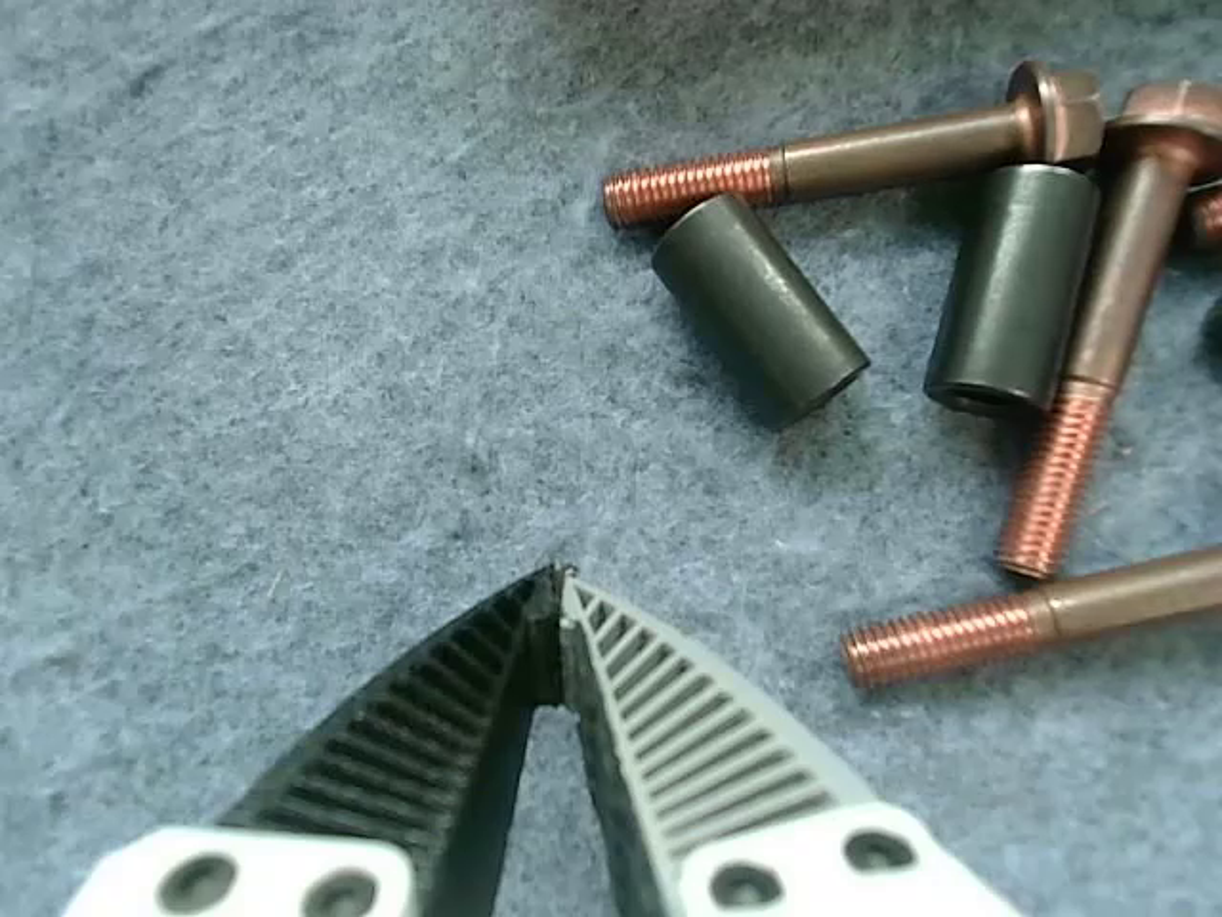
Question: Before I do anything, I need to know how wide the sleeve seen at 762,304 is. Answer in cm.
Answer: 1.7 cm

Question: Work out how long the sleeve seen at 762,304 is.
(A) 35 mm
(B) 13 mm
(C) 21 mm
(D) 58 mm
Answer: A

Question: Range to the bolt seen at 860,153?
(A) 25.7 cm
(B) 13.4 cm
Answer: B

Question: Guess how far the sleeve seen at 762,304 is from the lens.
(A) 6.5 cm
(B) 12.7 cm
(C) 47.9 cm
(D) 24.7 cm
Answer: B

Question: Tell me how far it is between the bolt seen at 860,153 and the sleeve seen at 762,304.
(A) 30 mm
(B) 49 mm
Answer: A

